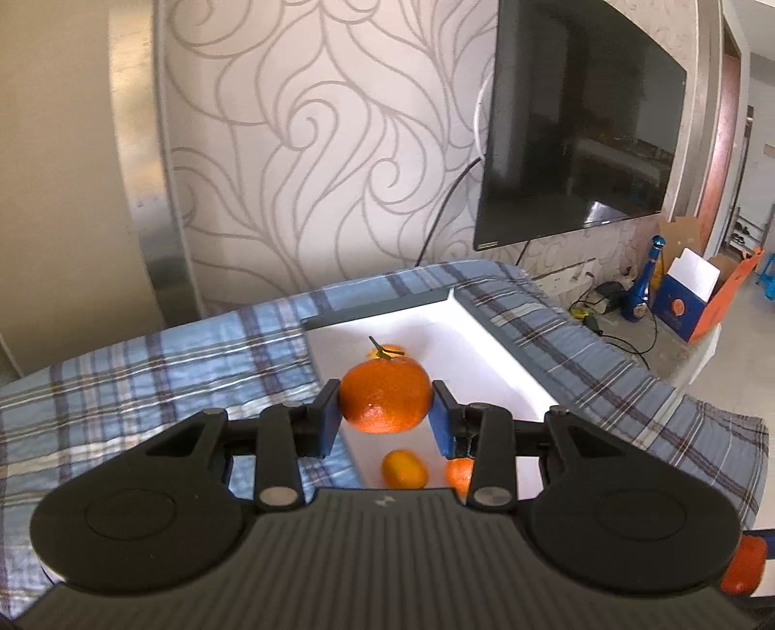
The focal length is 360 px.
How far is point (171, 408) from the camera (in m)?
0.283
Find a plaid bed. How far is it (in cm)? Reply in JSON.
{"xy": [146, 369], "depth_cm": 29.5}
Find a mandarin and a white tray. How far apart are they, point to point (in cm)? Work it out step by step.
Mandarin: at (385, 398), depth ≈ 12.7 cm
White tray: at (499, 359), depth ≈ 33.7 cm
Offset in the image plane ≈ 11.1 cm
Depth offset = 33.7 - 12.7 = 21.0 cm
Straight-line distance = √(offset in the image plane² + depth offset²) = √(11.1² + 21.0²) = 23.8 cm
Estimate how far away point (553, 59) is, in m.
0.457
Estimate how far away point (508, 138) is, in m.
0.506
